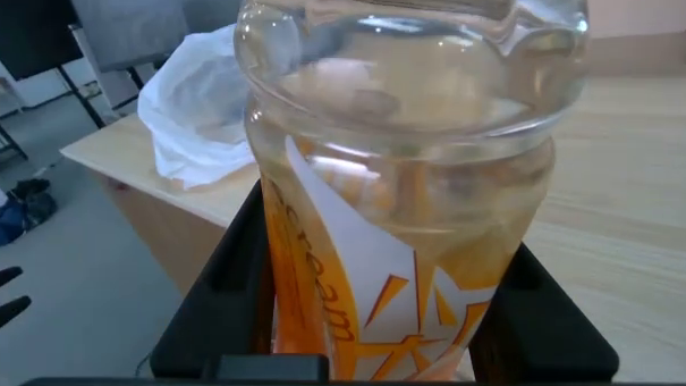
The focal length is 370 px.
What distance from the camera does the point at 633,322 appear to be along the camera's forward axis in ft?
0.731

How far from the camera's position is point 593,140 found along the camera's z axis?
1.176 ft

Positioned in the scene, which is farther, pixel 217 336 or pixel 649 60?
pixel 649 60

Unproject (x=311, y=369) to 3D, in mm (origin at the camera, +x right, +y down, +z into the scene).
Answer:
(-5, 29, 62)

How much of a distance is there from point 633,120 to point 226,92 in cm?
60.5

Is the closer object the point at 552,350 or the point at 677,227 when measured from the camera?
the point at 552,350

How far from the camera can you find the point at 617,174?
31.5cm

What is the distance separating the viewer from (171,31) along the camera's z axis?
0.882 meters

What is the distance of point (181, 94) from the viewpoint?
24.47 inches

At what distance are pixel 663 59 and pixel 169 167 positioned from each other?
0.638 metres

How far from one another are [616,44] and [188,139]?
60.7 cm

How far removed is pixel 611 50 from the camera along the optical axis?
1.592 feet

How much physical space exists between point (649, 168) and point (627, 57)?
0.758 ft

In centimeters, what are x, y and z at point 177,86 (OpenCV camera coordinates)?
(-27.3, -17.5, 61.0)

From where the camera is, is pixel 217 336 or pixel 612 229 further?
pixel 612 229

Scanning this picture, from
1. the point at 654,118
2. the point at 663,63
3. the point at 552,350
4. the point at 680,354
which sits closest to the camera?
the point at 552,350

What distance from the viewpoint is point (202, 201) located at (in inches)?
19.24

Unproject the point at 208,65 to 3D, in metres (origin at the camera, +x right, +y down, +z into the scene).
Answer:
(-0.235, -0.223, 0.645)

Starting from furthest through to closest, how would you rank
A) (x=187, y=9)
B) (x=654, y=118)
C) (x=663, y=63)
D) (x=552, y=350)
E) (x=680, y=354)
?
(x=187, y=9) → (x=663, y=63) → (x=654, y=118) → (x=680, y=354) → (x=552, y=350)

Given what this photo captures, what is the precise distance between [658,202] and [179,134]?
0.571 metres

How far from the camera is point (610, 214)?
0.286 metres

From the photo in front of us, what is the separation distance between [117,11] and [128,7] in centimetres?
4.9

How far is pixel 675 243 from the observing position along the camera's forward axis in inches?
9.91
